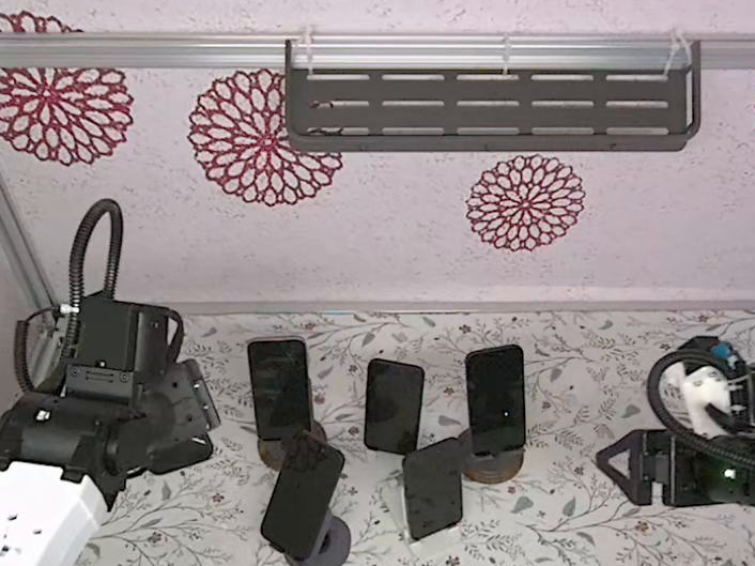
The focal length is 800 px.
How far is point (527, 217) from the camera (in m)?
1.176
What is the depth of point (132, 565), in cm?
96.5
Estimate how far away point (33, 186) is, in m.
1.109
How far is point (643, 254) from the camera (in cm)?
122.4
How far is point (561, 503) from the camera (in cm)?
102.4
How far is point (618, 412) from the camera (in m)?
1.119
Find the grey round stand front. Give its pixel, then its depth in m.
(333, 544), 0.984 m
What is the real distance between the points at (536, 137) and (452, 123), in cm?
10.2
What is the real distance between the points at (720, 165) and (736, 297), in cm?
26.7
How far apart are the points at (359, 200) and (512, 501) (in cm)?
47.3
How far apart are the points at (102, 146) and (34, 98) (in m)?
0.096
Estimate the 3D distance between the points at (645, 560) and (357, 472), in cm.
37.7
